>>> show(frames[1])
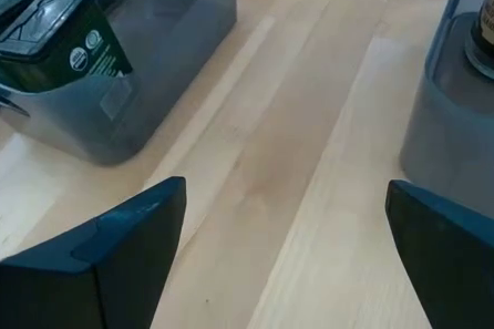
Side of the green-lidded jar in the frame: left.
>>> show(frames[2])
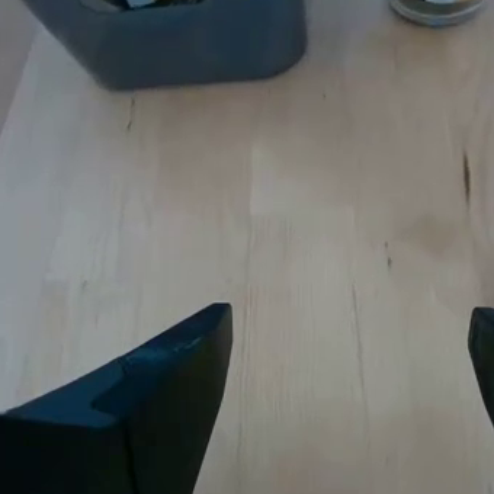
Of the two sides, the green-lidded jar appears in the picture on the right.
